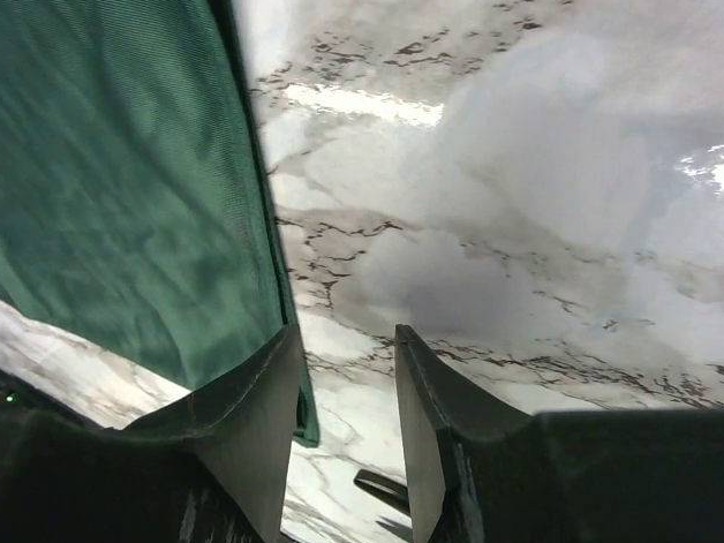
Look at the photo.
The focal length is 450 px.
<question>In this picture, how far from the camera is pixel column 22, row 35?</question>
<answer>It's 15.3 centimeters away.</answer>
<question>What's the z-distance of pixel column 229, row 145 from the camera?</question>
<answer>About 13.8 centimeters from the camera.</answer>
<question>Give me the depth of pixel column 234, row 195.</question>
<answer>That's 15.0 centimeters.</answer>
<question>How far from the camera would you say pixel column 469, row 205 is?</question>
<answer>It's about 11.5 centimeters away.</answer>
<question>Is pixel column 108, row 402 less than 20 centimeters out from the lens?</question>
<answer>no</answer>
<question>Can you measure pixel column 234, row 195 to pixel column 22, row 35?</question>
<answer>Estimated: 9.1 centimeters.</answer>
